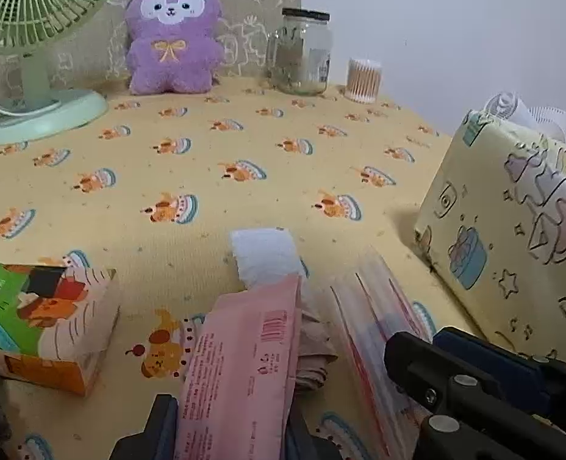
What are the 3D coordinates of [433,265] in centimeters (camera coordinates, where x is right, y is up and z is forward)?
(9.8, -1.9, 23.1)

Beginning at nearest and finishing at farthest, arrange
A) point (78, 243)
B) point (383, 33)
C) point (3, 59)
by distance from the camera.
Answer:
point (78, 243), point (3, 59), point (383, 33)

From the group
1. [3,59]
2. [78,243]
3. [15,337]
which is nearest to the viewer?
[15,337]

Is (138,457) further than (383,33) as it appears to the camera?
No

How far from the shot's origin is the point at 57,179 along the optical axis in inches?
10.46

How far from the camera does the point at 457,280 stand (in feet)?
0.661

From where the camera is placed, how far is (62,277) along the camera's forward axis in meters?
0.144

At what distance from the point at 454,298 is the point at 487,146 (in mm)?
90

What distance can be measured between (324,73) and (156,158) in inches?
14.03

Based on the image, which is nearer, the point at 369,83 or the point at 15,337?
the point at 15,337

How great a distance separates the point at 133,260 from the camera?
19.4 centimetres

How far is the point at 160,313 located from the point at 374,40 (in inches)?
26.93

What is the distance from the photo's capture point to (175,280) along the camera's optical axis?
18.6 cm

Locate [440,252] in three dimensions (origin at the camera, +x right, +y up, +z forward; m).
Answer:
(0.096, -0.010, 0.215)

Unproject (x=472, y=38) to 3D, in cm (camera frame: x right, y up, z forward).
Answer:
(43.5, 45.0, 69.1)

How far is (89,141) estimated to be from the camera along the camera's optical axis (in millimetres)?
338

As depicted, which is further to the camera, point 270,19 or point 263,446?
point 270,19

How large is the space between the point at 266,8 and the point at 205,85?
205 millimetres

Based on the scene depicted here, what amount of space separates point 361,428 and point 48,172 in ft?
0.991

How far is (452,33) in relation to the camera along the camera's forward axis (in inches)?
26.66

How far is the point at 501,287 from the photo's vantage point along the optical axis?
0.545ft

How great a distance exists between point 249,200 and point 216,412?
17.9 cm

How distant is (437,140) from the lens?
19.00 inches
